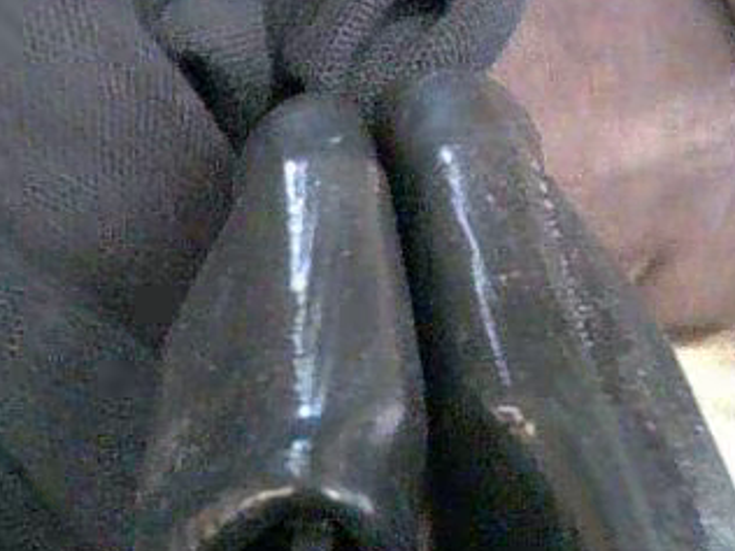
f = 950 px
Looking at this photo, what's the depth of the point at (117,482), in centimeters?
8.5cm
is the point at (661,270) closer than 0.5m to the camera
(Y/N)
N
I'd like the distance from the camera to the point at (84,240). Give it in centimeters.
9.3cm
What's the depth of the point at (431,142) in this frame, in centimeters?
7.7cm
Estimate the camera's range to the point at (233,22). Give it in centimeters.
10.4cm
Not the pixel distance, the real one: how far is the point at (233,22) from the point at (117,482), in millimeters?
51mm
